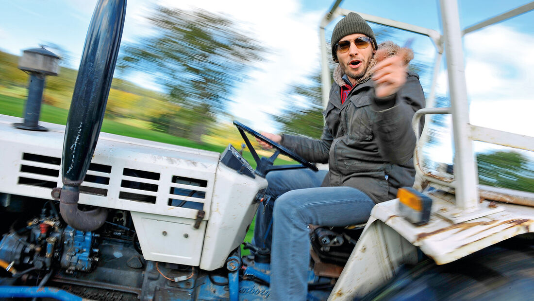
Input: Where along the depth axis is the black steering wheel rim, counting from the camera in m? Roughly is fine.
Output: 1.8 m.
Input: What's the camera's distance to the steering wheel in m? Roughly is fine.
Output: 1.8 m.
Input: How far back from the lens is the dark gray jacket in m? Roughly is fine.
Output: 1.6 m.
